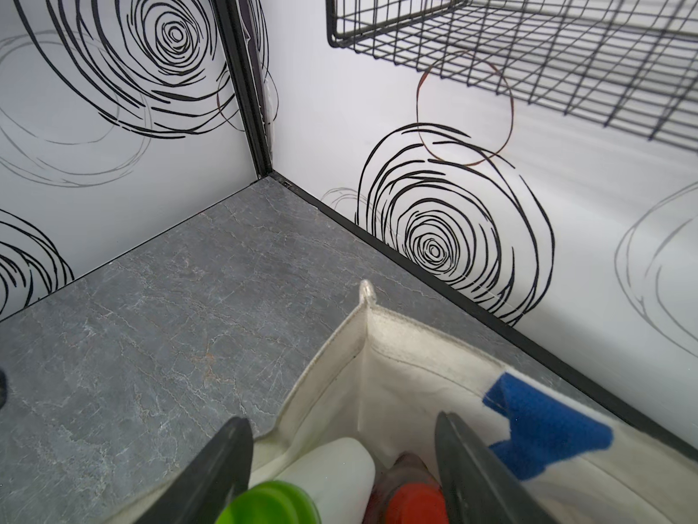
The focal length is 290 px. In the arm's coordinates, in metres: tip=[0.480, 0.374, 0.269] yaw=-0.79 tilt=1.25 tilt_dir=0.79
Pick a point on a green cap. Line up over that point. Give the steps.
Green cap: at (270, 504)
Spot straight below the gripper: (350, 523)
Gap right in the picture ≈ -0.025 m
Gap up in the picture ≈ -0.016 m (as if seen from straight overhead; perspective puts the point's pixel above the landing spot)
Picture right, in the arm's axes = (cos(yaw), sin(yaw)) = (cos(-0.79), sin(-0.79)) = (0.704, -0.710)
Picture up, in the arm's axes = (-sin(yaw), cos(yaw)) = (0.710, 0.704)
Move = gap right × picture right + gap up × picture up = -0.025 × (0.704, -0.710) + (-0.016) × (0.710, 0.704) = (-0.029, 0.006) m
New position = tip + move = (0.480, 0.374) + (-0.029, 0.006) = (0.451, 0.380) m
Length of the move = √((-0.029)² + 0.006²) = 0.030 m
Lined up to begin with (within 0.02 m)? 0.030 ≥ 0.02, so no
